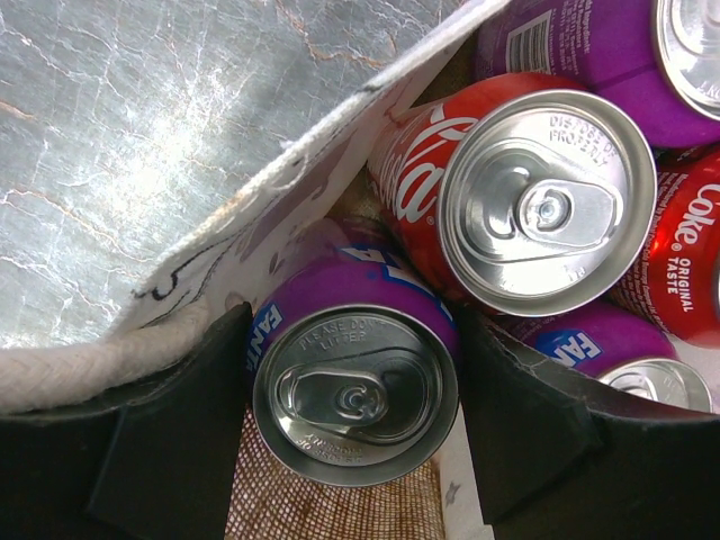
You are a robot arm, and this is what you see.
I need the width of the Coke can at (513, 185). around 2.4 inches
